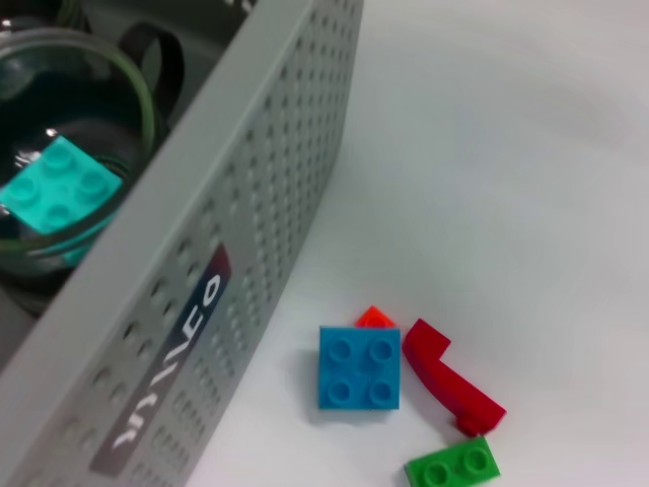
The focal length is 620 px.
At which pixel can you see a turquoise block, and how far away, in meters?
(60, 195), 0.210 meters

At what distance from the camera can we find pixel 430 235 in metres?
0.276

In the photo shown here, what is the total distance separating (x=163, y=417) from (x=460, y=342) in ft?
0.454

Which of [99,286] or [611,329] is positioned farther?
[611,329]

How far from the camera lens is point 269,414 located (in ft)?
0.785

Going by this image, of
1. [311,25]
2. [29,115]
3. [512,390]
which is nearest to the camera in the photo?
[311,25]

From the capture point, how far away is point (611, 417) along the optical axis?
0.244 metres

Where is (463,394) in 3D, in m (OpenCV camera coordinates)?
(0.055, 0.055, 0.233)

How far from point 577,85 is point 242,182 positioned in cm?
23.9

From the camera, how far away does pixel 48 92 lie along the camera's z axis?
0.211 meters

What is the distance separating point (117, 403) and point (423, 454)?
14.4 centimetres

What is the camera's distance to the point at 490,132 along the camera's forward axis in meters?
0.303

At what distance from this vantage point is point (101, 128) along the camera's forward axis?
22.0 centimetres

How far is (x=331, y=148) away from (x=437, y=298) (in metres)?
0.078

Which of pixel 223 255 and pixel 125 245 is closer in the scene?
pixel 125 245

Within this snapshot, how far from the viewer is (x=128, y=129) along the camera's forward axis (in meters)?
0.217

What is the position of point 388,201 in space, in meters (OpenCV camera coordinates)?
(0.033, -0.021, 0.283)

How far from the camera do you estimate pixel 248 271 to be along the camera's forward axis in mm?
182
